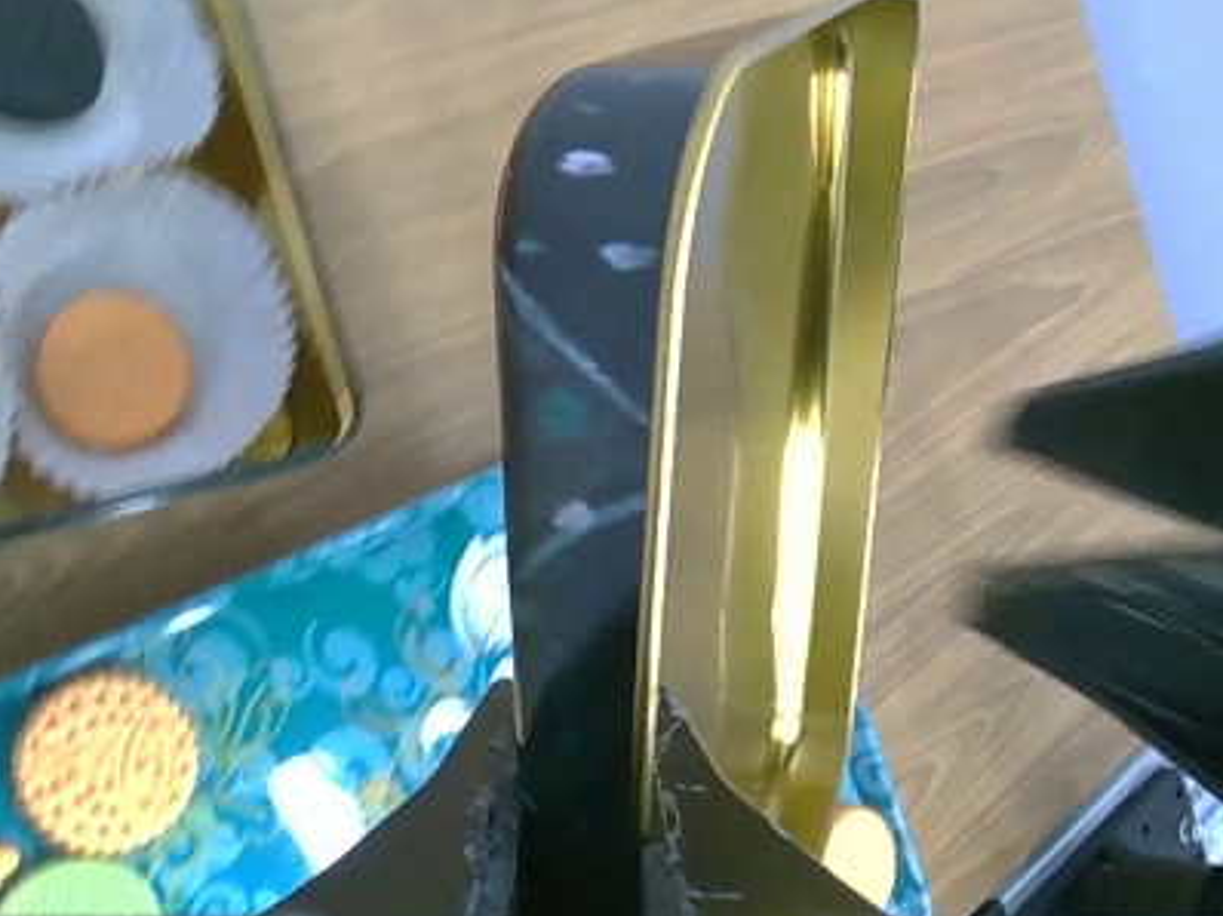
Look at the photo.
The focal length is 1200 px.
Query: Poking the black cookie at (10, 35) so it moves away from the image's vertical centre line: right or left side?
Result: right
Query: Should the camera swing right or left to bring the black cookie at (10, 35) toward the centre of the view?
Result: left
